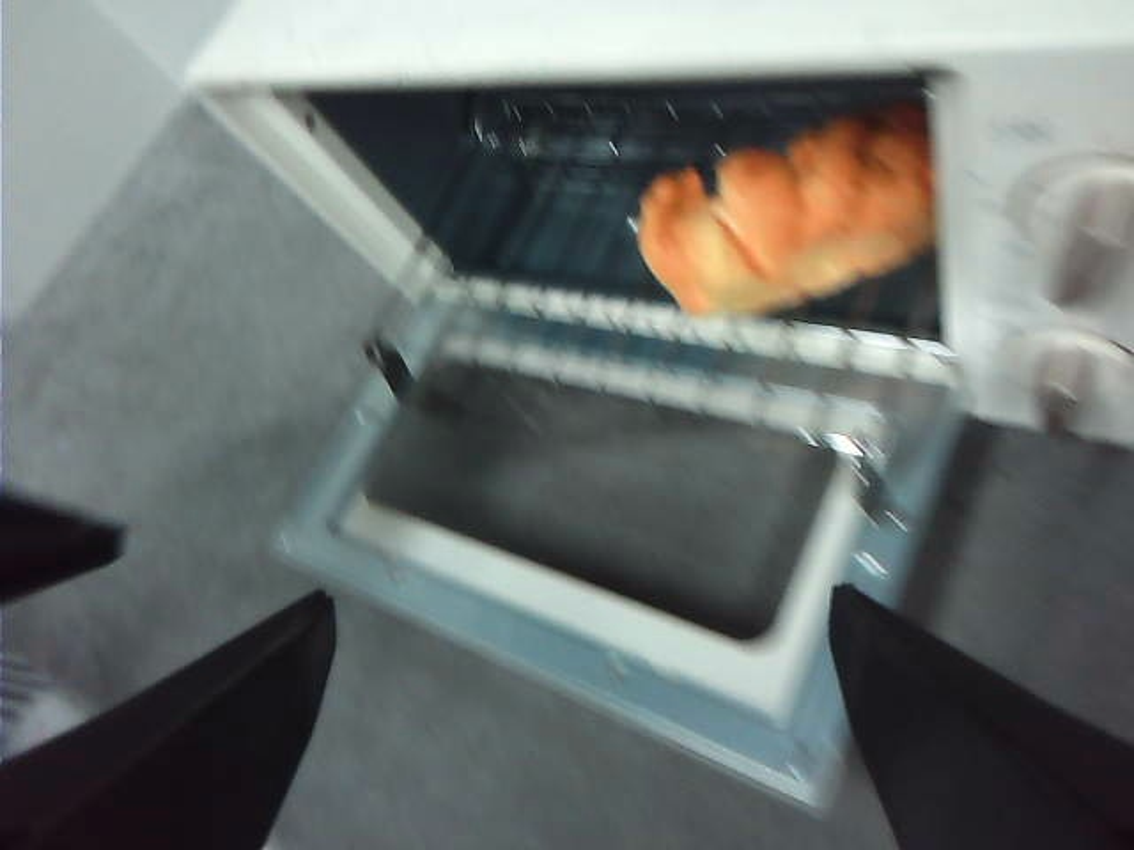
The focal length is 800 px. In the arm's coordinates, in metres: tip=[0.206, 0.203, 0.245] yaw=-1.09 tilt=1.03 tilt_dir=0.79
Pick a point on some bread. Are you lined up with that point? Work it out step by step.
Bread: pixel (798, 211)
Where the gripper would land if lowered straight down: (861, 811)
Error right in the picture ≈ 0.034 m (measured parallel to the ground, though from here the point appears left of the landing spot)
Error up in the picture ≈ 0.166 m
Picture right, in the arm's axes = (cos(yaw), sin(yaw)) = (cos(-1.09), sin(-1.09)) = (0.462, -0.887)
Picture up, in the arm's axes = (-sin(yaw), cos(yaw)) = (0.887, 0.462)
Move = error right × picture right + error up × picture up = 0.034 × (0.462, -0.887) + 0.166 × (0.887, 0.462) = (0.163, 0.047) m
Target = tip + move = (0.206, 0.203) + (0.163, 0.047) = (0.369, 0.250) m
Length of the move = √(0.163² + 0.047²) = 0.170 m
Lined up (within 0.02 m)? 0.170 ≥ 0.02, so no
